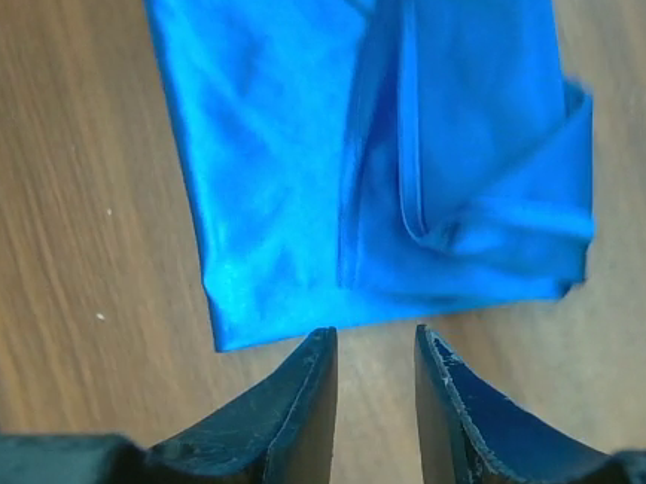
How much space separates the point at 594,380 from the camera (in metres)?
0.228

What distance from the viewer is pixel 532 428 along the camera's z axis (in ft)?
0.263

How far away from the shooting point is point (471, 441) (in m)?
0.074

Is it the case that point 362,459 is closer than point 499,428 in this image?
No

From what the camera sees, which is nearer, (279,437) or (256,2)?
(279,437)

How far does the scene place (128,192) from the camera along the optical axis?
0.914ft

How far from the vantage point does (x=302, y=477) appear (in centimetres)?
8.4

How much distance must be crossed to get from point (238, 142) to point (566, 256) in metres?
0.144

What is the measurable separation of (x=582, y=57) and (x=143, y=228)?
20.4 cm

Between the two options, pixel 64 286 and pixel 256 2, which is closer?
pixel 256 2

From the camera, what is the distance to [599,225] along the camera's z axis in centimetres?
22.7

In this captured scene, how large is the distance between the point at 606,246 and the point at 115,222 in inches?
8.53

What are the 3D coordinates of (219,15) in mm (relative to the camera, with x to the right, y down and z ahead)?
(-44, -97, 260)

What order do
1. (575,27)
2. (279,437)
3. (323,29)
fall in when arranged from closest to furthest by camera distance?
(279,437)
(575,27)
(323,29)

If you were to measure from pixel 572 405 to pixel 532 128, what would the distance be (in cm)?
11.4

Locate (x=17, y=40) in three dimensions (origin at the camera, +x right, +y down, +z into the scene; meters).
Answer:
(-0.143, -0.094, 0.292)

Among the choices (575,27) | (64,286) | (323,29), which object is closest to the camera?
(575,27)

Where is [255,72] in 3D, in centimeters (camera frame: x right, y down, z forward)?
(-2.8, -7.2, 25.7)

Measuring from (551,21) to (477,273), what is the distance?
0.104 meters

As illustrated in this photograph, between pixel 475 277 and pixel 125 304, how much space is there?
16.1 cm

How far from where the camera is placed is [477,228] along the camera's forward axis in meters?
0.203

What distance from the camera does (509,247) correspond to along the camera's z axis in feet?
0.690

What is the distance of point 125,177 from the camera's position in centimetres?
27.9
